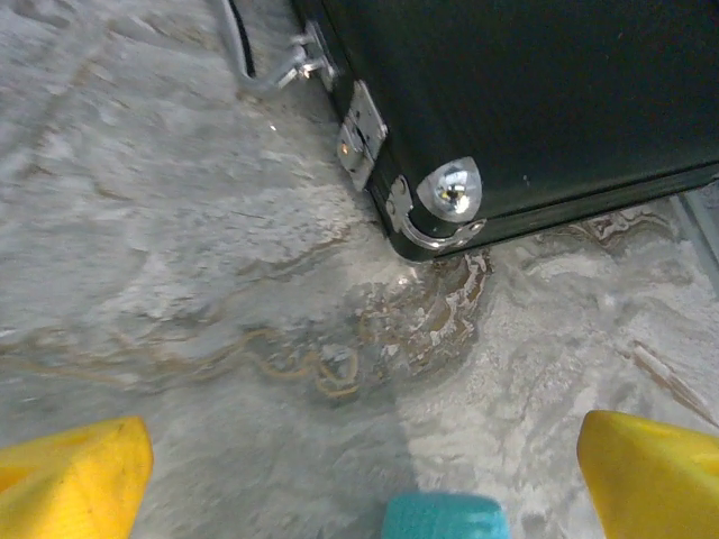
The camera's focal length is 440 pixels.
1. What's the distance from my viewpoint to the point at (x=595, y=144)?
[A] 6.9 centimetres
[B] 10.6 centimetres
[C] 16.4 centimetres
[D] 4.5 centimetres
[C] 16.4 centimetres
2. What's the depth of the point at (x=294, y=305) in this frame?
[A] 39.4 centimetres
[B] 17.9 centimetres
[C] 8.1 centimetres
[B] 17.9 centimetres
3. Say the depth of the point at (x=196, y=27).
[A] 22.5 centimetres
[B] 12.1 centimetres
[C] 41.8 centimetres
[A] 22.5 centimetres
